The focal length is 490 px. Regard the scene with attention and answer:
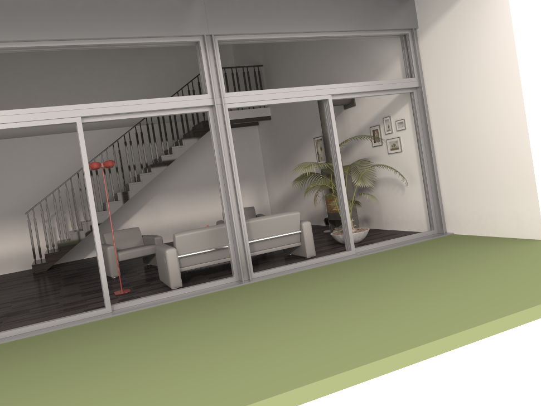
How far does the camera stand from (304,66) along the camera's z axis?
34.5 feet

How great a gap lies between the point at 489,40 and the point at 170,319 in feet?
16.5

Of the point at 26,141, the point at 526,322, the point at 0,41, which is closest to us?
the point at 526,322

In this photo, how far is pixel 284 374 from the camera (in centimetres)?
315

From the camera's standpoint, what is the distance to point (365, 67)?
853 cm

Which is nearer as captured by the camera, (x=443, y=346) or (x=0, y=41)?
(x=443, y=346)

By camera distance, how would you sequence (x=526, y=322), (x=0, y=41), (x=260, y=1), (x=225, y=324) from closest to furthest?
(x=526, y=322), (x=225, y=324), (x=0, y=41), (x=260, y=1)

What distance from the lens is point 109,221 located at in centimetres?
1199

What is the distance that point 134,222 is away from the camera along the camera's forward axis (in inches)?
481

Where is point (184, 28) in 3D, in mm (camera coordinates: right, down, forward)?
(-1026, -2086, 5839)

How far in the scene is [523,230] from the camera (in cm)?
613

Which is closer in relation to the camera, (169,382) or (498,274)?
(169,382)

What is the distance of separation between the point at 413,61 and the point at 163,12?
12.0 feet

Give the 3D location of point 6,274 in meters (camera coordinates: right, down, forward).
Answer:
(-5.87, 1.58, 11.09)

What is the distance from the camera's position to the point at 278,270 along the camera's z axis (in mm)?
6337

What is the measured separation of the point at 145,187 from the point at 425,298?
9.24m

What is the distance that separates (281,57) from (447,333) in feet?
30.1

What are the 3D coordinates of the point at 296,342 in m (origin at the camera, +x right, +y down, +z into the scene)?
(0.19, 1.03, 3.71)

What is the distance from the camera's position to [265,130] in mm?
13029

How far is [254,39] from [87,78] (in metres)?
7.98

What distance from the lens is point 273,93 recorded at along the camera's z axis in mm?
6324

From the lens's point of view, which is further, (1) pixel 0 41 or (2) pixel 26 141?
(2) pixel 26 141

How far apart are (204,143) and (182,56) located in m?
2.77
